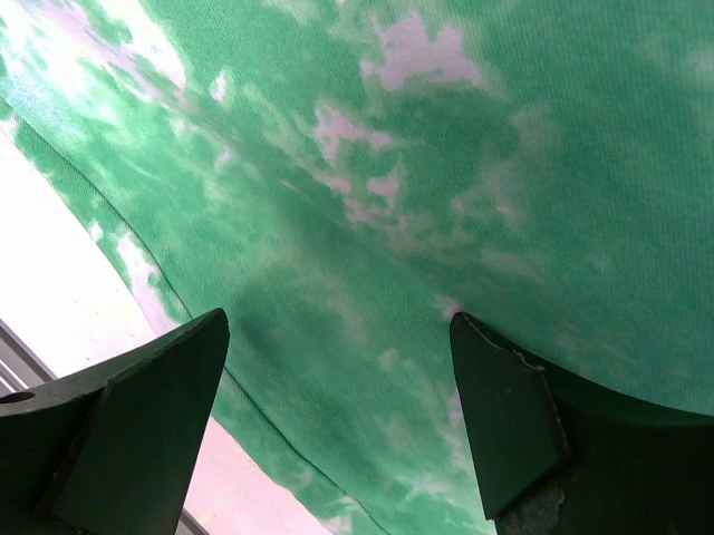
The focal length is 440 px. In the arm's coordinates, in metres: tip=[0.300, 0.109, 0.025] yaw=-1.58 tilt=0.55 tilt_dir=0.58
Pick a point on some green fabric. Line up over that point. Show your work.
Green fabric: pixel (368, 201)
Spot straight below the gripper: (338, 322)
Gap right in the image ≈ 0.014 m
Gap up in the image ≈ 0.047 m
Image right, in the arm's axes = (cos(yaw), sin(yaw)) = (cos(-1.58), sin(-1.58)) = (-0.009, -1.000)
Image up, in the arm's axes = (-sin(yaw), cos(yaw)) = (1.000, -0.009)
Move = gap right × image right + gap up × image up = 0.014 × (-0.009, -1.000) + 0.047 × (1.000, -0.009) = (0.047, -0.014) m
Target = tip + move = (0.300, 0.109) + (0.047, -0.014) = (0.347, 0.095) m
Distance to move = √(0.047² + (-0.014)²) = 0.049 m
Lined up to begin with (within 0.02 m)? 0.049 ≥ 0.02, so no
